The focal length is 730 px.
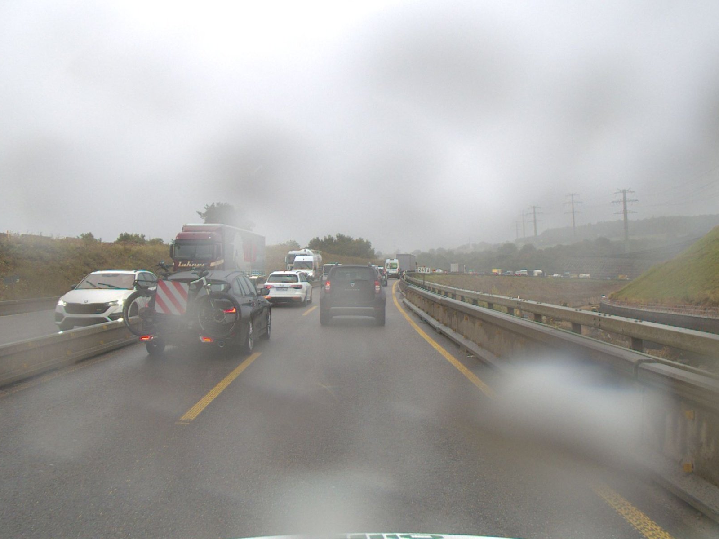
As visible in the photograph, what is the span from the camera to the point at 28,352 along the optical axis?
9880mm

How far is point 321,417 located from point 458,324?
8.15 m

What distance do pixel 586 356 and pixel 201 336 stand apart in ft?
20.1

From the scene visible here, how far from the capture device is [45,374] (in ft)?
33.4

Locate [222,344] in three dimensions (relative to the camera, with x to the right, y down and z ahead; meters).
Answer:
(-2.09, 1.09, 10.99)

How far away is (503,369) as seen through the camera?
959 centimetres

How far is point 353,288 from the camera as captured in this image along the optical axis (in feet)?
62.6

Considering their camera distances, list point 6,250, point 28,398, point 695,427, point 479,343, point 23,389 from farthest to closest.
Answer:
point 6,250 → point 479,343 → point 28,398 → point 23,389 → point 695,427

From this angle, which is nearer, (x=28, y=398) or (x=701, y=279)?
(x=701, y=279)

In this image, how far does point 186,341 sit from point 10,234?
3825 cm

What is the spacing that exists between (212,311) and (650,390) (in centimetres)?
710

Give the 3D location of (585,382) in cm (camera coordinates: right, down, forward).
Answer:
(215, 103, 693)

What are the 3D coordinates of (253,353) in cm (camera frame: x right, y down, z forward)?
(-169, 128, 1155)

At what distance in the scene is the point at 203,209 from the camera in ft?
35.9

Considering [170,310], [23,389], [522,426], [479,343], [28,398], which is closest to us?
[522,426]

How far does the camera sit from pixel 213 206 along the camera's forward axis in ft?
36.1

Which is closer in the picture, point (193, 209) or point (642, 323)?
point (642, 323)

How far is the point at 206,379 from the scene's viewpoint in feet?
35.6

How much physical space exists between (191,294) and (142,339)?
3.16ft

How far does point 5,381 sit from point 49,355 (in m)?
1.96

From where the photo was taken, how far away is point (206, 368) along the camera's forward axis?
10.9 meters

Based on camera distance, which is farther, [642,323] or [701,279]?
[642,323]

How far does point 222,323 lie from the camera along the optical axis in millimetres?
10995
